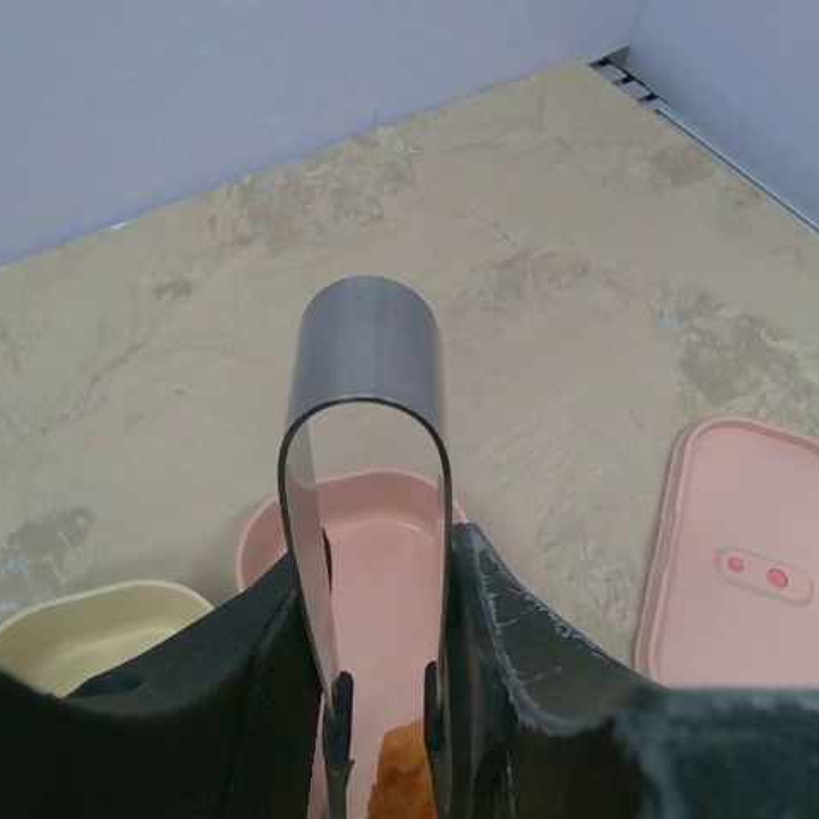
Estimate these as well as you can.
Drag the pink lid seen at (749,553) horizontally toward the nearest side edge of the frame. Which of its sides is at the back, left or right? Answer: left
Should someone push the pink lid seen at (749,553) leftward, as the camera sees it, to bring it within the gripper's reach? Answer: yes
